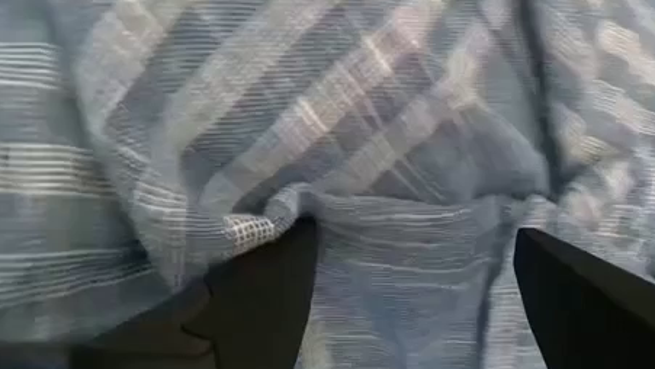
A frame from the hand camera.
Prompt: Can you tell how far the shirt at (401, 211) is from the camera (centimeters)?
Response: The camera is 11.5 centimeters from the shirt at (401, 211).

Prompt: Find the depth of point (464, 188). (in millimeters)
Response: That's 124 millimeters.

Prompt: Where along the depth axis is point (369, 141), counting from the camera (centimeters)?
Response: 11.1 centimeters from the camera.

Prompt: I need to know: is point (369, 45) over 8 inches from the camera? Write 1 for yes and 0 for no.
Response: 0

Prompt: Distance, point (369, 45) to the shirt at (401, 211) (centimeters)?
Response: Around 4.0 centimeters, point to point.

